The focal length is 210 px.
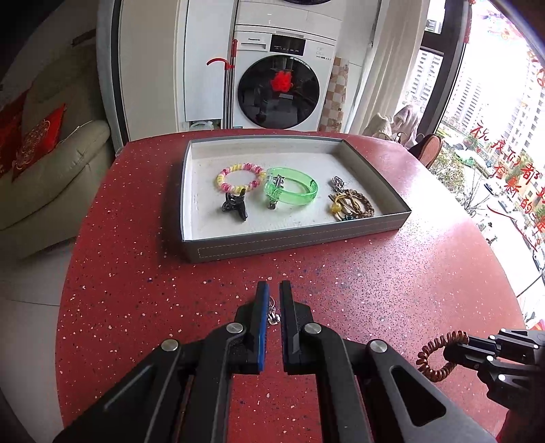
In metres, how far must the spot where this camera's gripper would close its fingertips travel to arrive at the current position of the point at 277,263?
0.086

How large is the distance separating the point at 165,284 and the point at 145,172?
8.68 inches

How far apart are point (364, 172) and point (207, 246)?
291 mm

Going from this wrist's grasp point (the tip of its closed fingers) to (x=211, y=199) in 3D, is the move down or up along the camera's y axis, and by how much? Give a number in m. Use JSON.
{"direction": "up", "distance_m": 0.079}

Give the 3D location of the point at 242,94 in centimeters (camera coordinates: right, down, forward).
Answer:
(-18.4, -79.5, 100.6)

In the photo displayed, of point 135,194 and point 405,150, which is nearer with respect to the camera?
point 135,194

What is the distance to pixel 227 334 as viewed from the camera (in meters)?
0.075

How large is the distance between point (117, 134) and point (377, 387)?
3.882ft

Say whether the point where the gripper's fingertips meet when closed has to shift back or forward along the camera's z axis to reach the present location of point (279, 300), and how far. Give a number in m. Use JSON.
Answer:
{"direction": "forward", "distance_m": 0.060}

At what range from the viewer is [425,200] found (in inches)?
13.85

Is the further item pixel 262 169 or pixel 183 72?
pixel 183 72

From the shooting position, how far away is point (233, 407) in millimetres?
122

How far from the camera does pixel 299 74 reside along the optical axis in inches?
38.26

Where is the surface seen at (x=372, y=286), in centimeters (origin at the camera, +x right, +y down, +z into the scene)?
(10.8, 5.9, 21.1)

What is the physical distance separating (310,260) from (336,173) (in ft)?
0.623

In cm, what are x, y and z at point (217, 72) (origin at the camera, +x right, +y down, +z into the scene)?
(-32.4, -89.8, 89.4)

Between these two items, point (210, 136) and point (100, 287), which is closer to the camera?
point (100, 287)

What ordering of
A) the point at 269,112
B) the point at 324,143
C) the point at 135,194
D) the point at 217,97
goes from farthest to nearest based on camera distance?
the point at 269,112 → the point at 217,97 → the point at 324,143 → the point at 135,194

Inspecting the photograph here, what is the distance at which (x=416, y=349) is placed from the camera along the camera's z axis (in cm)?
16.2

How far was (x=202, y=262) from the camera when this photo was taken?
0.674ft

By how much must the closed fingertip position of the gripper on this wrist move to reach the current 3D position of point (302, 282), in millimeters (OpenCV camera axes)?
(28, 15, 75)

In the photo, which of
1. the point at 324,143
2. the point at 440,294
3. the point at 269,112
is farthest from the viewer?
the point at 269,112

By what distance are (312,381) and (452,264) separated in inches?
11.18

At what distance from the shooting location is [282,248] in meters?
0.224

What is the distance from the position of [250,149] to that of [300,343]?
0.334m

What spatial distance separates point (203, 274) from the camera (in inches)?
7.76

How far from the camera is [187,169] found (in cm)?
27.1
